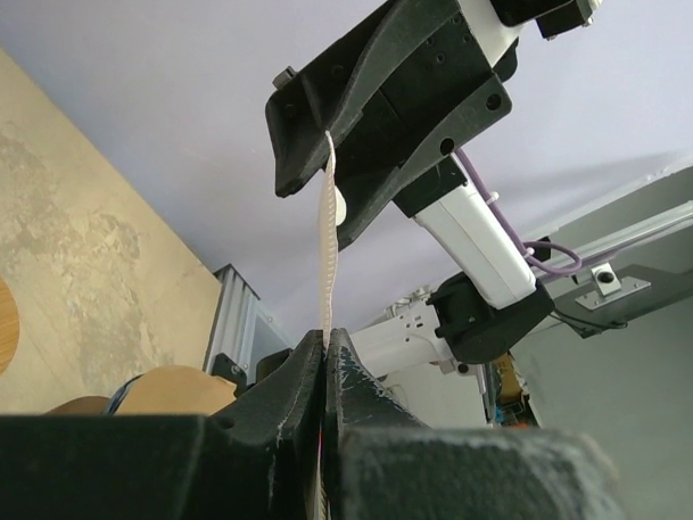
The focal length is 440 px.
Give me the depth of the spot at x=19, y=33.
Around 0.575 m.
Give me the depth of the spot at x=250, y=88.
Around 0.643 m.
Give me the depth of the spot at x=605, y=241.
Around 0.808 m.
